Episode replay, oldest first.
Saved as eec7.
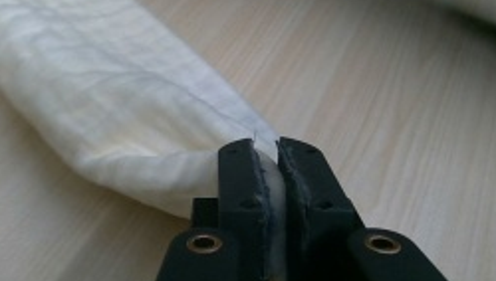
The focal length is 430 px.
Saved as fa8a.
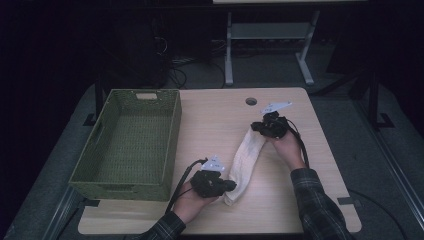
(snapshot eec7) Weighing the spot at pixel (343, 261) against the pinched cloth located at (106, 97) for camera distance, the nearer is the spot at pixel (343, 261).
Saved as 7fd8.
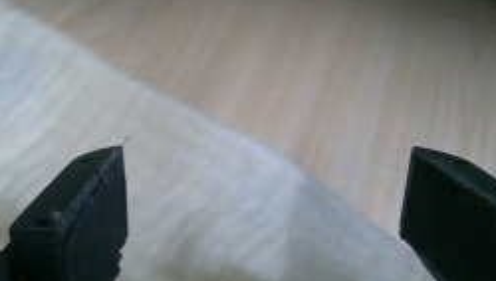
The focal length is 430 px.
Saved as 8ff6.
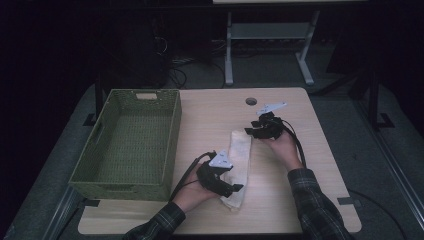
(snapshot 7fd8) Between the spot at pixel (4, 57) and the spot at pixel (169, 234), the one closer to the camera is the spot at pixel (169, 234).
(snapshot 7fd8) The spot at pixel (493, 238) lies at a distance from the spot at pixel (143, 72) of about 153 millimetres.
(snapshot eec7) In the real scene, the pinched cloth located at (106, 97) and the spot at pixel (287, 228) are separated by 95 millimetres, point to point.
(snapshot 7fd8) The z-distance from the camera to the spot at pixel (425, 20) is 232 millimetres.
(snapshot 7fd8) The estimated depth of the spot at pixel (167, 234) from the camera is 152 millimetres.
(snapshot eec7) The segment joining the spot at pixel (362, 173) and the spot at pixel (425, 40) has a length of 111 millimetres.
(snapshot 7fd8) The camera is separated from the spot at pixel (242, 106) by 187 millimetres.
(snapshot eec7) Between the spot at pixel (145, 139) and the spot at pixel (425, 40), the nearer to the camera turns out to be the spot at pixel (145, 139).
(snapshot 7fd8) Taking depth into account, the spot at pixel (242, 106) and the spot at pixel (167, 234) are 65 millimetres apart.
